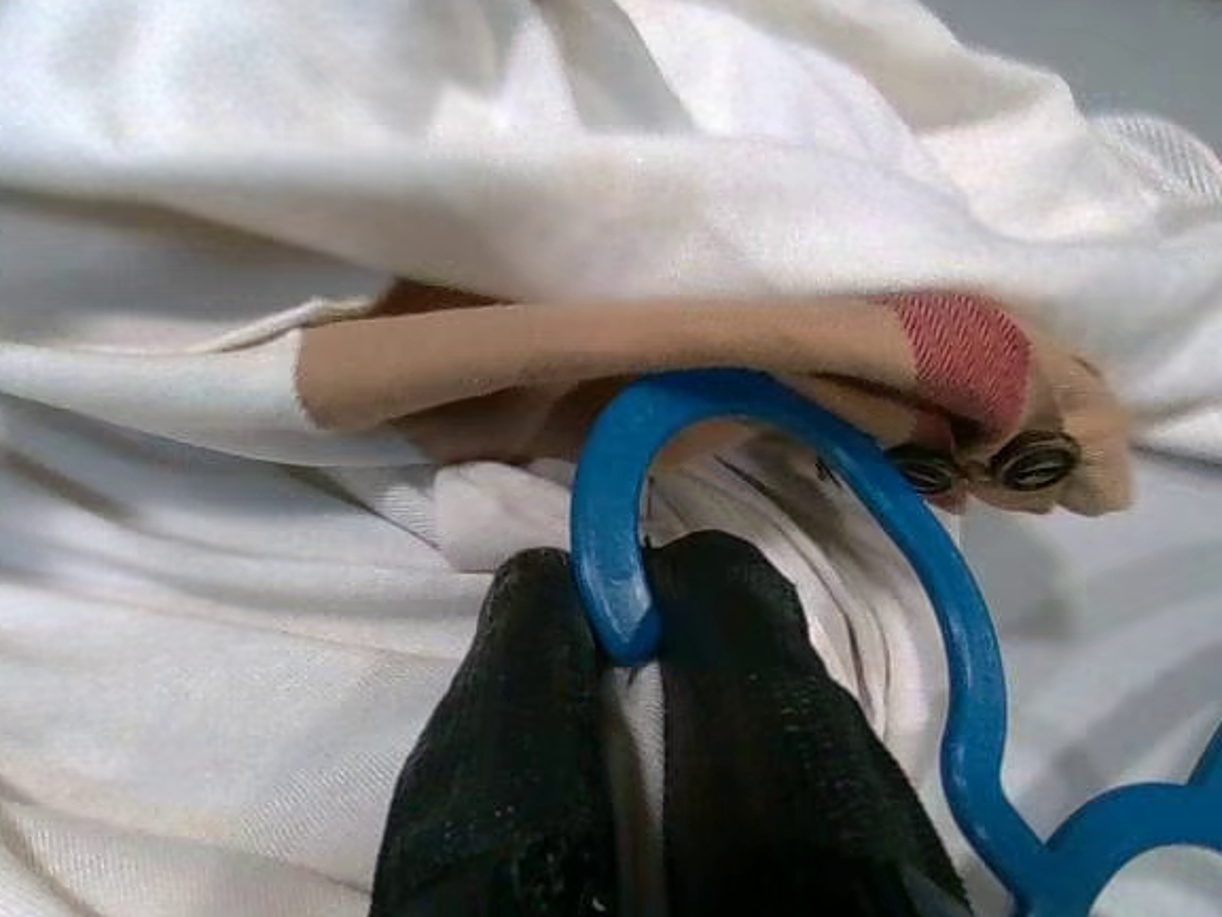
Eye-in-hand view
Q: The snap button remains still. In the picture, must the blue hook travel down or up to get to it?
A: Up.
Q: Looking at this image, is the snap button narrow enough for a gripper whose fingers open to 23mm?
A: Yep.
Q: Does the blue hook have to move left or right to be centred horizontally in the picture?
A: Left.
